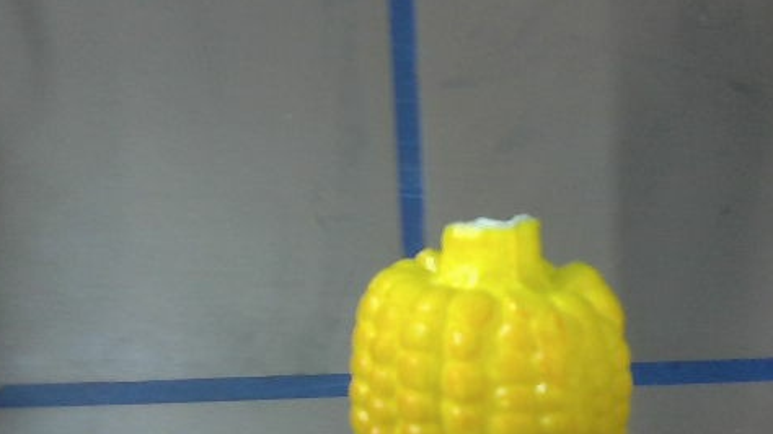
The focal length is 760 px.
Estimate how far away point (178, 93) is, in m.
0.289
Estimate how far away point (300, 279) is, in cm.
29.9
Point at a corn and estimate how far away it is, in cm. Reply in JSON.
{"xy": [493, 382], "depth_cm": 11.3}
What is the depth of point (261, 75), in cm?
28.8
